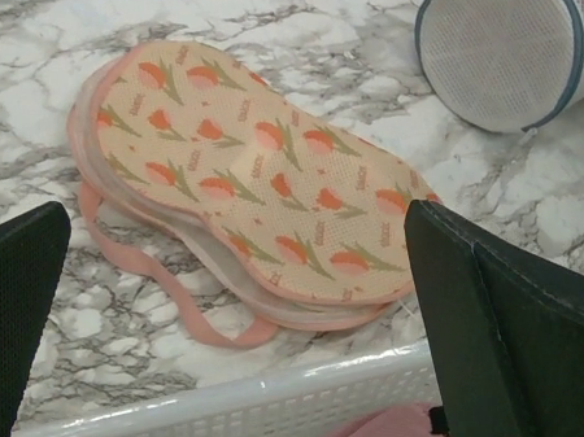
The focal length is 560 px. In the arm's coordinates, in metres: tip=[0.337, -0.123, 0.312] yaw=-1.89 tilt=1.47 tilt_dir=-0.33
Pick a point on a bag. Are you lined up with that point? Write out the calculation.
Bag: at (210, 161)
Spot straight below the gripper: (198, 404)
Offset right in the image ≈ -0.001 m
Offset up in the image ≈ 0.181 m
Image right, in the arm's axes = (cos(yaw), sin(yaw)) = (cos(-1.89), sin(-1.89)) = (-0.314, -0.949)
Image up, in the arm's axes = (-sin(yaw), cos(yaw)) = (0.949, -0.314)
Move = offset right * image right + offset up * image up = -0.001 * (-0.314, -0.949) + 0.181 * (0.949, -0.314) = (0.172, -0.056) m
Target = tip + move = (0.337, -0.123) + (0.172, -0.056) = (0.509, -0.179) m
Distance to move = sqrt(0.172^2 + (-0.056)^2) = 0.181 m
Lined up (within 0.02 m)? 0.181 >= 0.02, so no
